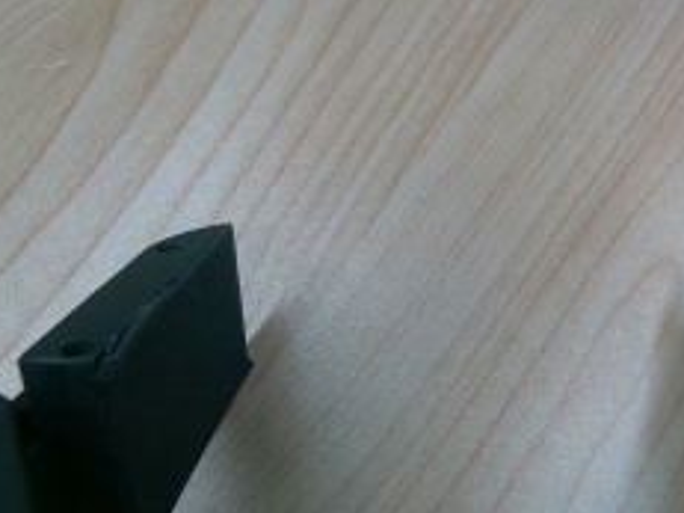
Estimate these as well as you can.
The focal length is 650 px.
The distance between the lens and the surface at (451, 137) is 12.1 centimeters.
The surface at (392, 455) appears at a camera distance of 9.7 centimeters.
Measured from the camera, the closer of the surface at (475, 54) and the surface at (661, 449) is the surface at (661, 449).
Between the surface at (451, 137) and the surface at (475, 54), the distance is 2.2 centimeters.
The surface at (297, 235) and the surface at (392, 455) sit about 4.2 centimeters from each other.
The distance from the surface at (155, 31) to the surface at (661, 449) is 12.7 centimeters.
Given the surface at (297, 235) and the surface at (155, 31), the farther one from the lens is the surface at (155, 31).
